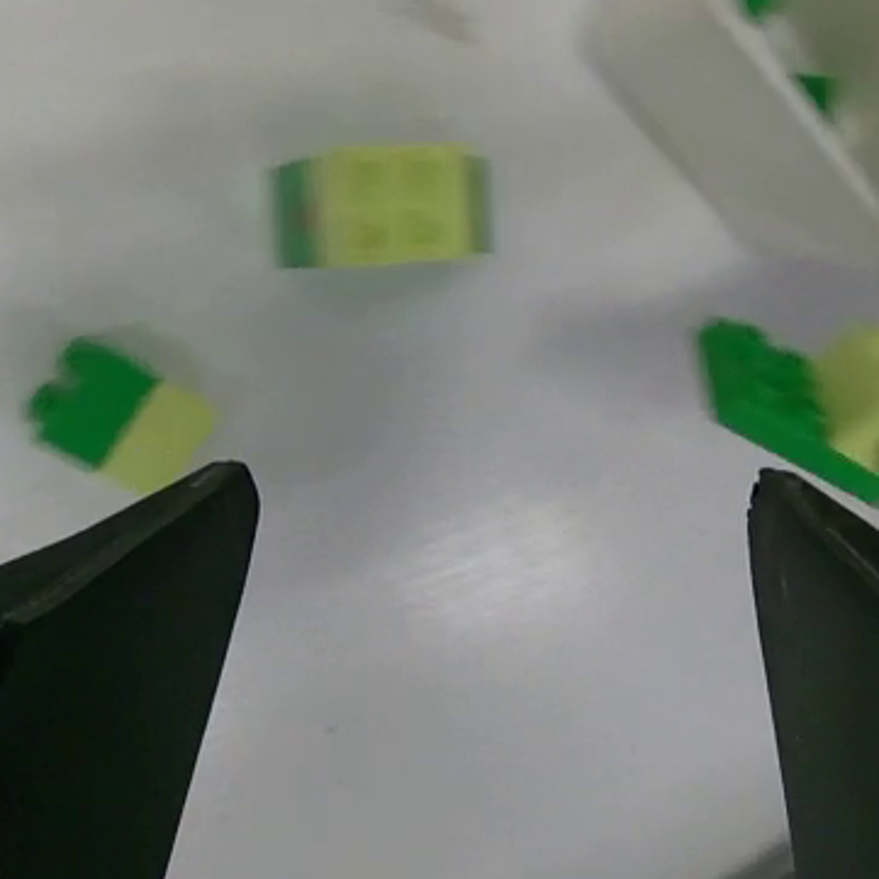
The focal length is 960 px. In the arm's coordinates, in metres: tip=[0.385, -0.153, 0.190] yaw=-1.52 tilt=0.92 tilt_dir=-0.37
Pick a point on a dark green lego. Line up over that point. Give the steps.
Dark green lego: pixel (763, 400)
Going straight down, the gripper lands at: (238, 399)
Offset right in the picture ≈ 0.097 m
Offset up in the picture ≈ 0.007 m
Picture right, in the arm's axes = (cos(yaw), sin(yaw)) = (cos(-1.52), sin(-1.52)) = (0.051, -0.999)
Picture up, in the arm's axes = (-sin(yaw), cos(yaw)) = (0.999, 0.051)
Move = offset right × picture right + offset up × picture up = 0.097 × (0.051, -0.999) + 0.007 × (0.999, 0.051) = (0.012, -0.097) m
Goal = tip + move = (0.385, -0.153) + (0.012, -0.097) = (0.397, -0.250) m
Distance to move = √(0.012² + (-0.097)²) = 0.098 m
Lined up before the move (within 0.02 m)? 0.098 ≥ 0.02, so no
